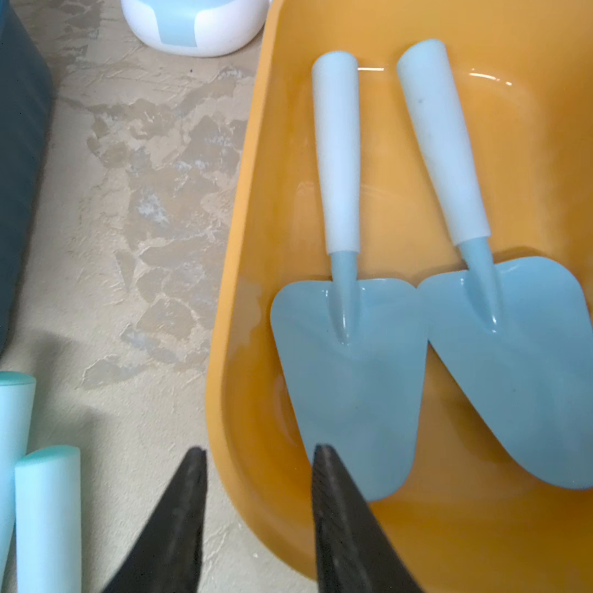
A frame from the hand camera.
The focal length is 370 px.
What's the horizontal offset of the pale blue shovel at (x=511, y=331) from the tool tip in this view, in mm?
right by 112 mm
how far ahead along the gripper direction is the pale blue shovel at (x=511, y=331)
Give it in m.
0.075 m
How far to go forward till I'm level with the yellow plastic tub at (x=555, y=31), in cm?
15.8 cm
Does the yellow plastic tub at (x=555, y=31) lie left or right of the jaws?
right
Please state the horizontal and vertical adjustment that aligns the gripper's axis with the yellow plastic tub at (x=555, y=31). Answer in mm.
right by 150 mm, then up by 103 mm
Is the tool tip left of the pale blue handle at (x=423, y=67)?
yes
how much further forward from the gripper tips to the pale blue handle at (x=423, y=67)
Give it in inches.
6.2 in
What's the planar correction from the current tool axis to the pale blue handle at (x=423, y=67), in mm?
right by 86 mm, then up by 87 mm
